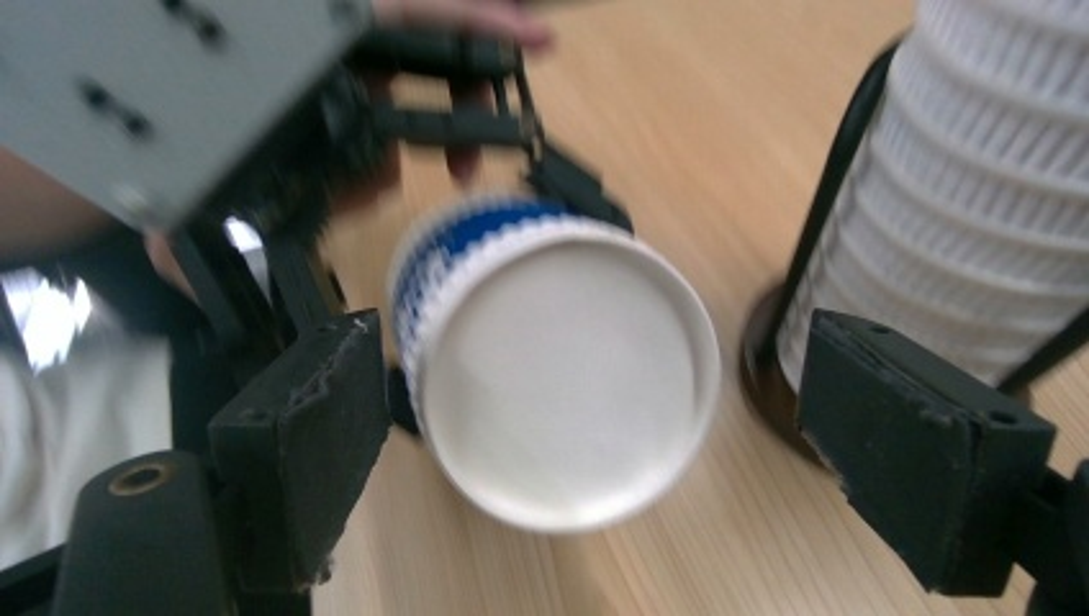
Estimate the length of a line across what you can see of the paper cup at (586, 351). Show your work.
True size ≈ 6.9 cm
Edges: (410, 396), (709, 321)
Apparent size = √((709 − 410)² + (396 − 321)²) = 308 px
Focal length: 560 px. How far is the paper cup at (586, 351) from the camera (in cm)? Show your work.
Distance from the camera = focal length × true size / apparent size = 560 × 6.9 / 308 = 12.5 cm
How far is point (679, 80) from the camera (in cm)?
38.7
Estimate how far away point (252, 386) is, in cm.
6.9
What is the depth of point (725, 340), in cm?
25.4
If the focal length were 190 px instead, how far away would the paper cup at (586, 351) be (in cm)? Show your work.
Distance from the camera = focal length × true size / apparent size = 190 × 6.9 / 308 = 4.3 cm
